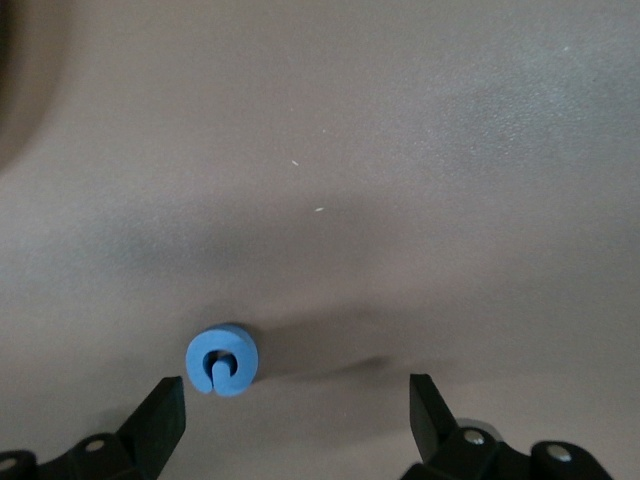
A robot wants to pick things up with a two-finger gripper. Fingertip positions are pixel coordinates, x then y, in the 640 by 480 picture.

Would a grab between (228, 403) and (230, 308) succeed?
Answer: Yes

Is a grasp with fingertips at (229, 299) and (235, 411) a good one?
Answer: Yes

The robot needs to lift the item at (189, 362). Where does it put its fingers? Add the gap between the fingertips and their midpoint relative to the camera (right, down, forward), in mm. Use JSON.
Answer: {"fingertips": [[177, 321], [273, 392]], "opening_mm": 54, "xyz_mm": [-44, 52, 174]}

